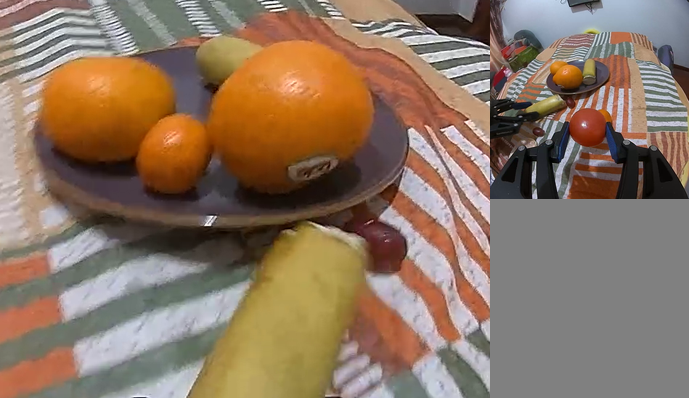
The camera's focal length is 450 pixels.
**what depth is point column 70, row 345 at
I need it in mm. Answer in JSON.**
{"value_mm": 144}

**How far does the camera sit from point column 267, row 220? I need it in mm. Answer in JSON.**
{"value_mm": 160}

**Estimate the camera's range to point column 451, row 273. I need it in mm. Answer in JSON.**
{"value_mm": 178}

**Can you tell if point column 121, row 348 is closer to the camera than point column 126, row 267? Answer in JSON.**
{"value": true}

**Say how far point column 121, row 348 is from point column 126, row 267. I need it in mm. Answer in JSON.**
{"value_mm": 35}

